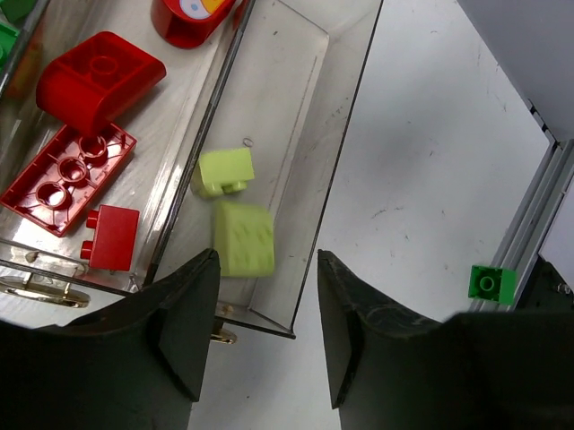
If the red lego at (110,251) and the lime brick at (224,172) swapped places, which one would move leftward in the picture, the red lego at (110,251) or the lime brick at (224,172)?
the lime brick

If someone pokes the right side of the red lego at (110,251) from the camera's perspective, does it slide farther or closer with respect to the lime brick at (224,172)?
farther

